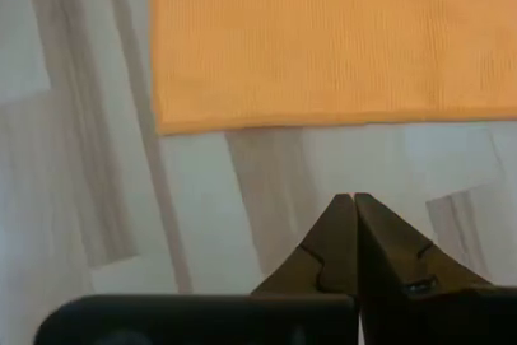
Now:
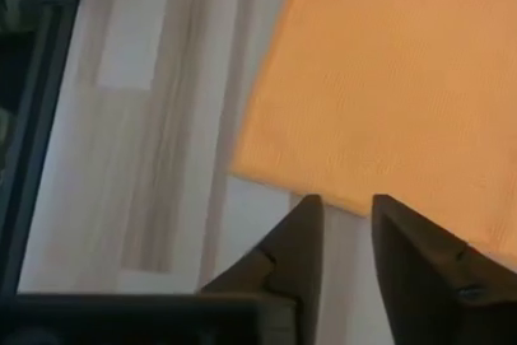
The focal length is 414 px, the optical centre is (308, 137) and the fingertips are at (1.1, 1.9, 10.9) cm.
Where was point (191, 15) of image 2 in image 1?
[62, 1]
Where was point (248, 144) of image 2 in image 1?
[166, 100]
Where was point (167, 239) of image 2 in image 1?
[124, 225]
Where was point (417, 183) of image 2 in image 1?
[342, 75]
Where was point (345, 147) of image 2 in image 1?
[262, 67]
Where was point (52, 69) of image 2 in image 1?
out of view
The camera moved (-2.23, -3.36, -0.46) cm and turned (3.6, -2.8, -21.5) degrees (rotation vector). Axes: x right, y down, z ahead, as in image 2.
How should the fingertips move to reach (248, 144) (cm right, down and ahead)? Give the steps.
Same point in image 1: (166, 100)
Lens distortion: small
Without the rotation = (166, 100) rotated by (-3.6, 2.8, 21.5) degrees = (207, 81)
Parallax in y = 81 − 144 = -63 px
Pixels from centre = 81 − 137 = -56 px
Depth = (focal length × move down − pixels from centre × move ahead) ÷ parallax = (414 × (-3.36) − (-56) × (-0.46)) ÷ (-63) = (-1391.04 − 25.76) ÷ (-63) = -1416.8 ÷ (-63) = 22.5 cm
Right of the camera = (x − centre x) × depth ÷ focal length = (248 − 308) × 22.5 ÷ 414 = -3.3 cm
Down from the camera = (y − centre y) × depth ÷ focal length = (144 − 137) × 22.5 ÷ 414 = 0.4 cm
From the fingertips = (right, down, depth) − fingertips = (-3.3, 0.4, 22.5) − (1.1, 1.9, 10.9) = (-4.4, -1.5, 11.6) cm
Between the fingers? no
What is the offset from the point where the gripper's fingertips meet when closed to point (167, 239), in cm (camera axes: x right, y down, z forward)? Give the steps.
Same point in image 1: (124, 225)
Lens distortion: small
Without the rotation = (124, 225) rotated by (-3.6, 2.8, 21.5) degrees = (122, 180)
Parallax in y = 180 − 239 = -59 px
Pixels from centre = 180 − 137 = 43 px
Depth = (focal length × move down − pixels from centre × move ahead) ÷ parallax = (414 × (-3.36) − 43 × (-0.46)) ÷ (-59) = (-1391.04 − (-19.78)) ÷ (-59) = -1371.26 ÷ (-59) = 23.2 cm
Right of the camera = (x − centre x) × depth ÷ focal length = (167 − 308) × 23.2 ÷ 414 = -7.9 cm
Down from the camera = (y − centre y) × depth ÷ focal length = (239 − 137) × 23.2 ÷ 414 = 5.7 cm
From the fingertips = (right, down, depth) − fingertips = (-7.9, 5.7, 23.2) − (1.1, 1.9, 10.9) = (-9.0, 3.8, 12.3) cm
Between the fingers? no
